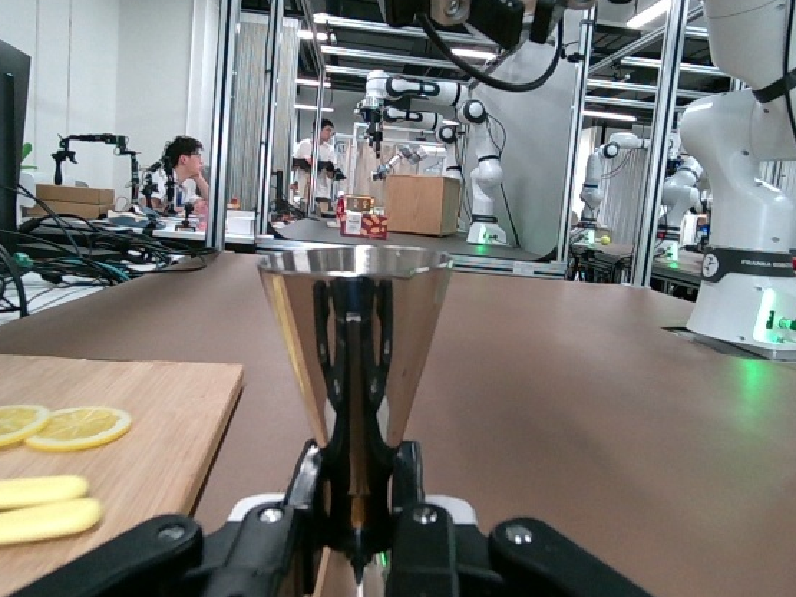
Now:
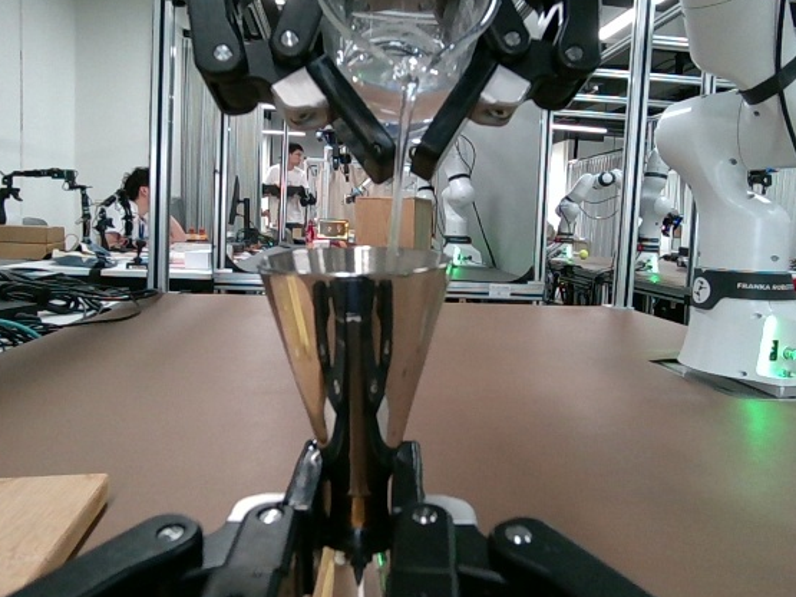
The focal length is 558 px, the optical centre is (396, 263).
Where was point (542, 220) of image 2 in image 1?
[568, 204]
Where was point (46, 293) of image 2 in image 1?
[126, 244]
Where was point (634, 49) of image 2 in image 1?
[667, 40]
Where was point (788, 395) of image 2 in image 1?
[779, 358]
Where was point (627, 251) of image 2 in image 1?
[647, 238]
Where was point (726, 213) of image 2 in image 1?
[736, 198]
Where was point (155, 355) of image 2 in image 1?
[234, 297]
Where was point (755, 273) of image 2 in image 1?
[758, 252]
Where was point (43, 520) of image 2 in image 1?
[213, 384]
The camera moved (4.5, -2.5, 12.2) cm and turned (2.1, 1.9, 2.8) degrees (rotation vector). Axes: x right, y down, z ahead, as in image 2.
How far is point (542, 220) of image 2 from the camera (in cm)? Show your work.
Match in image 1: (568, 204)
Lens distortion: small
Corrected for the turn = (568, 204) rotated by (-2.1, -1.9, -2.8) degrees = (545, 217)
Parallax in x = 545 − 542 = 3 px, too small to triangulate
Depth ≈ 205.0 cm
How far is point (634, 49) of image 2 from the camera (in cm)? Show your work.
Match in image 1: (667, 40)
Lens distortion: small
Corrected for the turn = (667, 40) rotated by (-2.1, -1.9, -2.8) degrees = (631, 54)
Parallax in y = 54 − 49 = 5 px, too small to triangulate
Depth ≈ 139.3 cm
